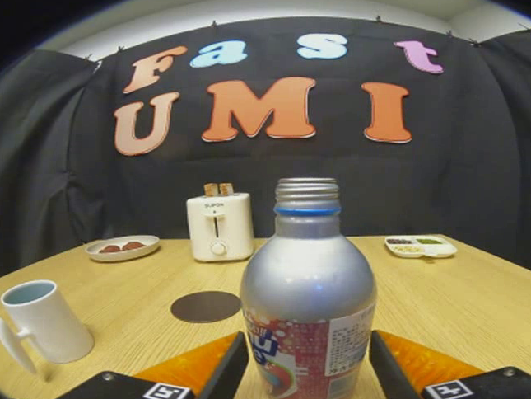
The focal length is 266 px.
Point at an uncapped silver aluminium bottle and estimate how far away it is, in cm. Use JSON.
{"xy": [308, 299], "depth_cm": 10.7}
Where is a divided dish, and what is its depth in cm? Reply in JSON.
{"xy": [421, 246], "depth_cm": 59.4}
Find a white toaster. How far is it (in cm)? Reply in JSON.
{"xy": [218, 225], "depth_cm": 53.8}
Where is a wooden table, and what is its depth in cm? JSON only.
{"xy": [507, 307], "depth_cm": 28.1}
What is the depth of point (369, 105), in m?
0.709
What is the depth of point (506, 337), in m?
0.214
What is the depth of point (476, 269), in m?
0.456
